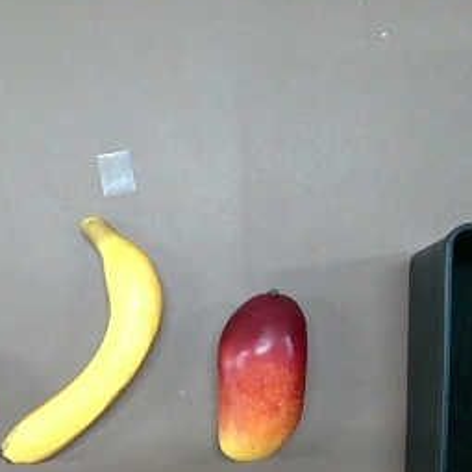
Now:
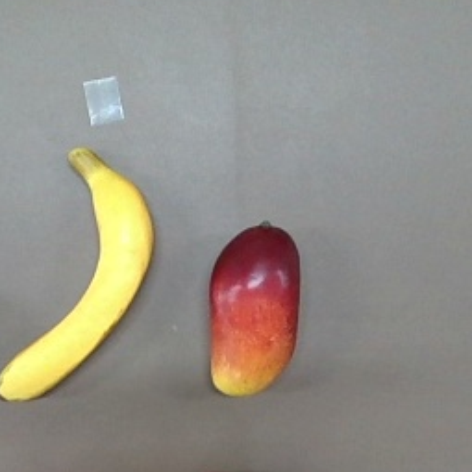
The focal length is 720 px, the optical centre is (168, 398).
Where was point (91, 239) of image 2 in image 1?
[101, 305]
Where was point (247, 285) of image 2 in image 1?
[254, 351]
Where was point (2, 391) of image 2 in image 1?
[8, 454]
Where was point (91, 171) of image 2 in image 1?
[103, 239]
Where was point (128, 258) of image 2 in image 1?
[138, 323]
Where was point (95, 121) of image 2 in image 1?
[107, 192]
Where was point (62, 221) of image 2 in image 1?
[72, 287]
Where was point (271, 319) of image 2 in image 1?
[278, 384]
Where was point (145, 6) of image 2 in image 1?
[157, 86]
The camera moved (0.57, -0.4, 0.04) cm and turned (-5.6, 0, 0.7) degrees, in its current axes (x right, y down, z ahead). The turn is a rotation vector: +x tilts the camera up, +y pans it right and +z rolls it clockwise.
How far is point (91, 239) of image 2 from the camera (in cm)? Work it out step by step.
Same point in image 1: (101, 305)
Lens distortion: small
With the camera's turn undone = (101, 305) rotated by (5.6, 0, -0.7) degrees = (98, 233)
Shift in x = 98 − 91 = 7 px, too small to triangulate
Estimated depth ≈ 52.8 cm
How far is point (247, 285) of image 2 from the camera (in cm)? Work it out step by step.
Same point in image 1: (254, 351)
Lens distortion: small
With the camera's turn undone = (254, 351) rotated by (5.6, 0, -0.7) degrees = (254, 279)
Shift in x = 254 − 247 = 7 px, too small to triangulate
Estimated depth ≈ 48.1 cm
